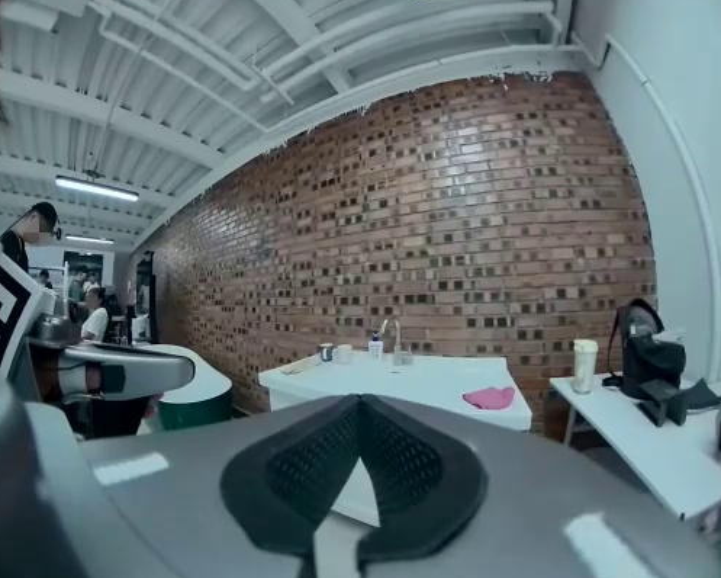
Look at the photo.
<question>camera to the surface at column 354, row 256 distance pls
(A) 1.27 m
(B) 5.13 m
(C) 2.55 m</question>
<answer>(A)</answer>
<question>The surface at column 383, row 161 and the surface at column 196, row 241: which of them is farther from the lens?
(A) the surface at column 196, row 241
(B) the surface at column 383, row 161</question>
<answer>(A)</answer>
<question>From the camera's viewpoint, is the surface at column 280, row 310 closer in than the surface at column 370, row 369?
(A) No
(B) Yes</question>
<answer>(A)</answer>
<question>Please determine how far apart the surface at column 280, row 310 and the surface at column 517, row 416 are.
(A) 1.46 m
(B) 0.71 m</question>
<answer>(A)</answer>
<question>What is the distance between the camera and the surface at column 488, row 311?
(A) 0.60 m
(B) 0.39 m
(C) 0.95 m
(D) 1.49 m</question>
<answer>(C)</answer>
<question>Camera distance of the surface at column 517, row 416?
(A) 0.47 m
(B) 0.32 m</question>
<answer>(A)</answer>
